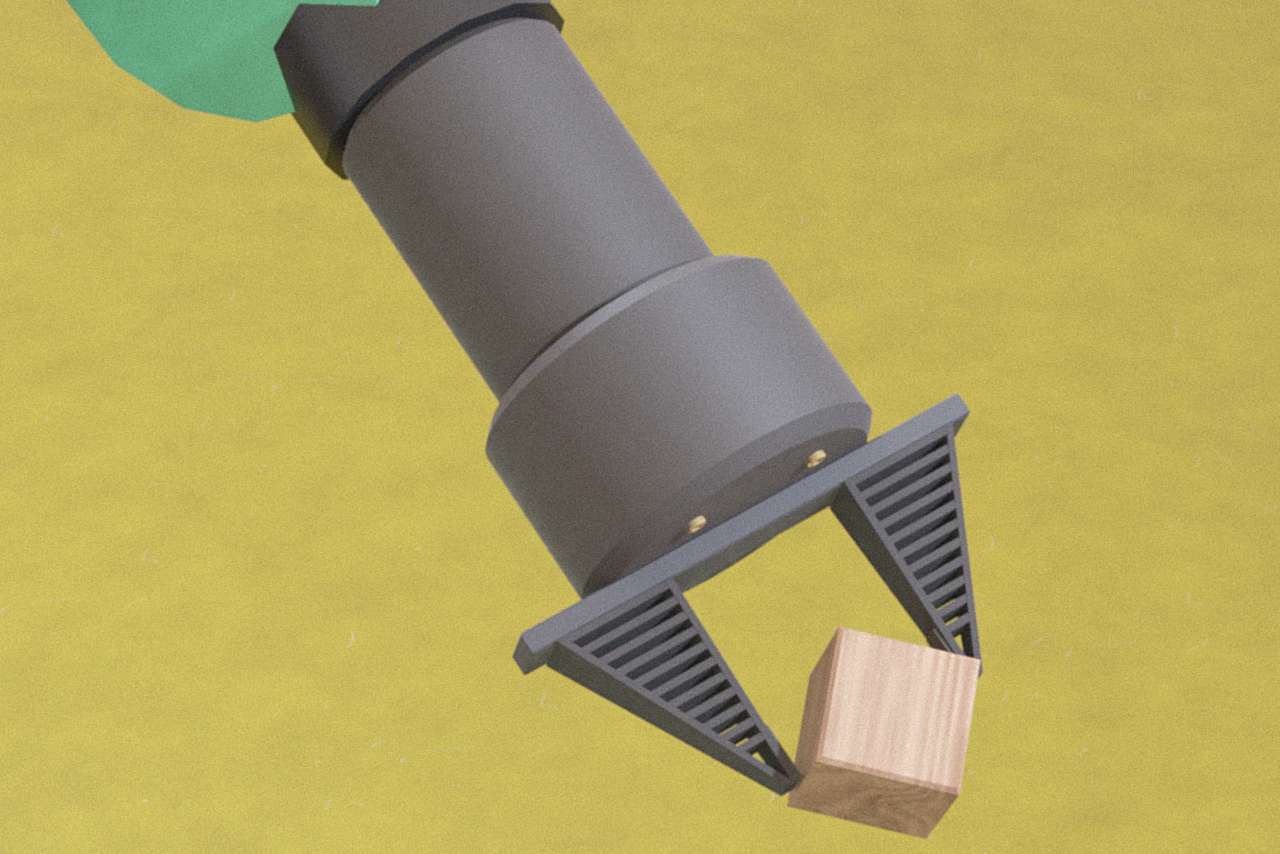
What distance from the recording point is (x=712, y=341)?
88.8cm

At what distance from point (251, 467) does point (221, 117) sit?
59.1cm

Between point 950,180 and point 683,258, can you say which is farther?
point 950,180

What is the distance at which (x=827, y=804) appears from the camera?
2.948ft

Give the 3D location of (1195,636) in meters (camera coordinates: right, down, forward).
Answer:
(0.427, 0.161, 3.003)

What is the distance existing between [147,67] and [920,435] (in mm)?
209

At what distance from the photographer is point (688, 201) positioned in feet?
11.647

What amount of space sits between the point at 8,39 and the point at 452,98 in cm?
295.6

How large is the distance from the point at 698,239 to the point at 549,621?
0.331ft

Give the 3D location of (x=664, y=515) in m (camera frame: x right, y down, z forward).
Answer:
(0.006, 0.020, 0.881)

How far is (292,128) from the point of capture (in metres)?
3.657

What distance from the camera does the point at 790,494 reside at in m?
0.912

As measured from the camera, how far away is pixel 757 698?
2.933 metres

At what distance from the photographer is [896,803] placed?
89.0 cm

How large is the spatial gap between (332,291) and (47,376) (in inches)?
10.66

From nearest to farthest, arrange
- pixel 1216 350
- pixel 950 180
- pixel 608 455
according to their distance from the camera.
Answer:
pixel 608 455 → pixel 1216 350 → pixel 950 180

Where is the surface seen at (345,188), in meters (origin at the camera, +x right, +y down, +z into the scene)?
(-0.269, -0.218, 3.564)

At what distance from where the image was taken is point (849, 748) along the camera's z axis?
2.880 ft

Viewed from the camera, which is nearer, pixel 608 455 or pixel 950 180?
pixel 608 455

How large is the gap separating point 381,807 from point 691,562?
6.385 ft

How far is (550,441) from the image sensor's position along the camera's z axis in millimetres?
893

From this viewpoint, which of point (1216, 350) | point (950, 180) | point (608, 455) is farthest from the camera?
point (950, 180)

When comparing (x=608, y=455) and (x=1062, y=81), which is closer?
(x=608, y=455)
